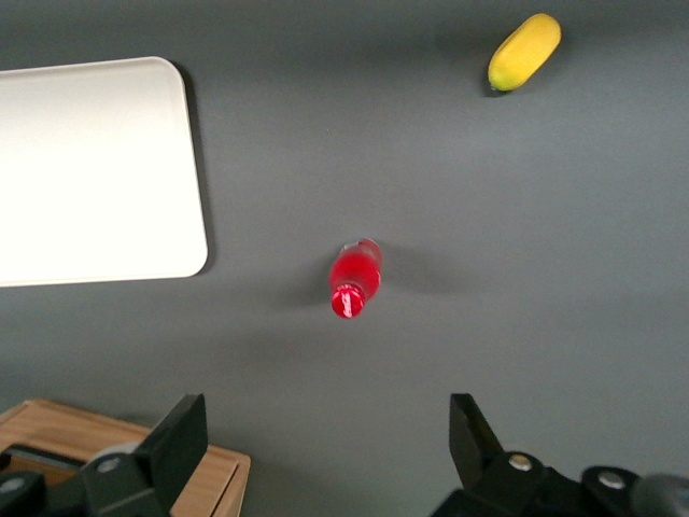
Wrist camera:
What's the range from the camera to the coke bottle @ (355, 279) in mm? Roughly is fine. Reply in plain English.
Estimated at 375 mm.
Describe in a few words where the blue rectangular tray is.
The tray is white, at upper left.
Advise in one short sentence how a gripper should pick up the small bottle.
Close the jaws gently across its narrow sides so it doesn't roll or slip.
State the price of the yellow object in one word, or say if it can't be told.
Unknown
800 mm — is the yellow lemon @ (524, 50) closer than that to the camera?
yes
